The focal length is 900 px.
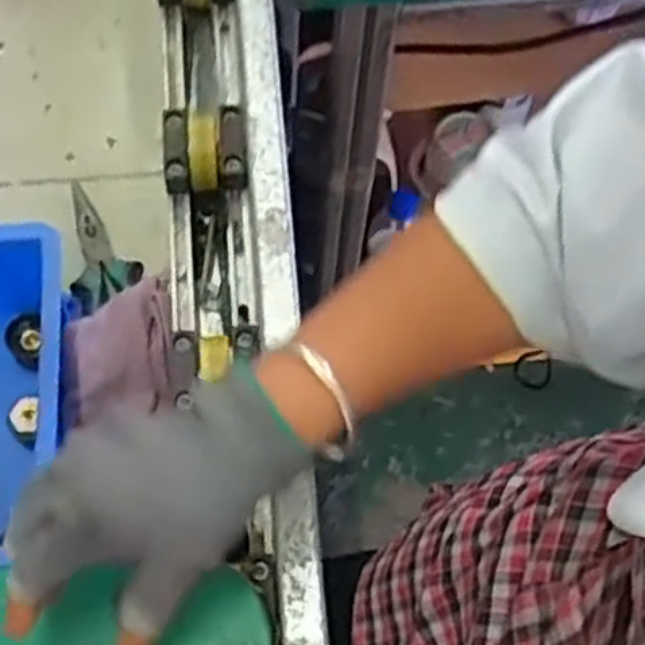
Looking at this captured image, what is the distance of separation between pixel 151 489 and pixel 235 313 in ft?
0.717

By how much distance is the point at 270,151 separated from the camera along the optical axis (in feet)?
1.794

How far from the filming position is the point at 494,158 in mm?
396

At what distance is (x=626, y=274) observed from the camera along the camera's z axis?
0.327m

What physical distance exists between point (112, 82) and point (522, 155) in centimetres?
36.3

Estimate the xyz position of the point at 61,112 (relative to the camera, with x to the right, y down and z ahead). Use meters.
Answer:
(-0.186, -0.144, 0.653)

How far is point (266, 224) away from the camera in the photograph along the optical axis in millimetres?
521

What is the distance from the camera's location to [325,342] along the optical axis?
385mm

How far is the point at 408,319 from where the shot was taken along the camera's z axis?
0.390 metres

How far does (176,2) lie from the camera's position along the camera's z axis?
0.641 m

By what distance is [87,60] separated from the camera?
668mm

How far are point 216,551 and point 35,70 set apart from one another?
44.7 cm

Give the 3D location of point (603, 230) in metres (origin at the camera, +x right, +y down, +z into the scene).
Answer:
(0.099, -0.030, 0.343)

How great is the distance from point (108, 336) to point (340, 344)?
0.672 ft

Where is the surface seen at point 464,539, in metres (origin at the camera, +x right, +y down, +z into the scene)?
(0.091, 0.140, 0.573)

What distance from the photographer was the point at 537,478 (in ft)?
1.842

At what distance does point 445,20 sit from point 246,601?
1.437ft
